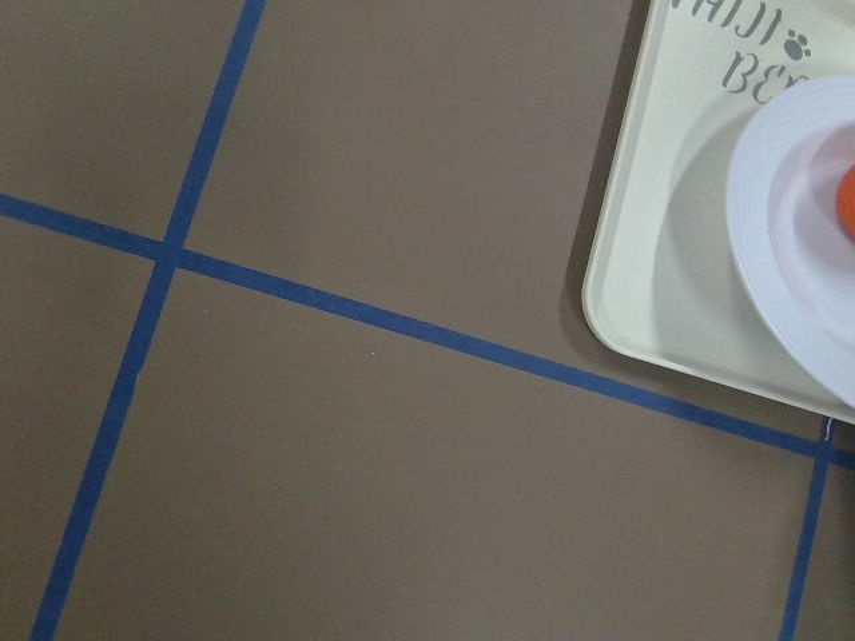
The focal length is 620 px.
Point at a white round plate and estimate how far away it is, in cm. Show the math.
Location: (794, 253)
Opposite edges: (790, 88), (790, 353)
Size in the image = 353 - 88 = 265 px
Actual size: about 16.0 cm
Distance = focal length * actual size / size in the image = 620 * 16.0 / 265 = 37.4 cm
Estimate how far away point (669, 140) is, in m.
0.372
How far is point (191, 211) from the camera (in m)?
0.315
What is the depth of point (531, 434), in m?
0.342
